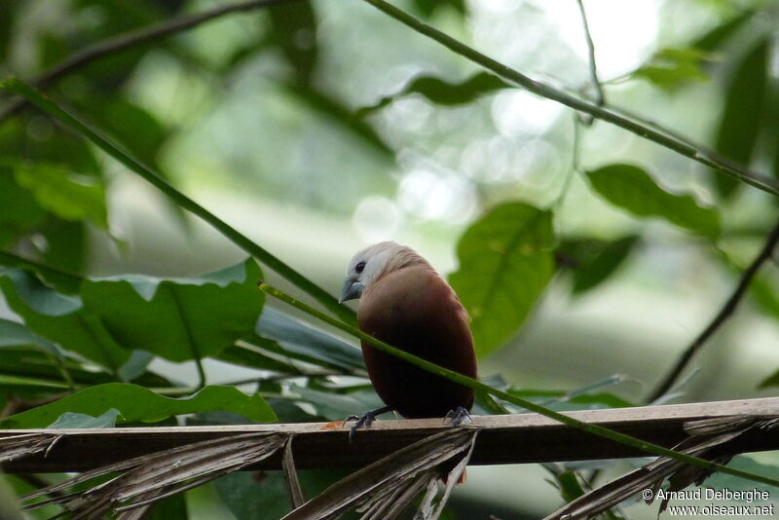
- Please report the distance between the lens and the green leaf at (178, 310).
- 48.8 cm or so.
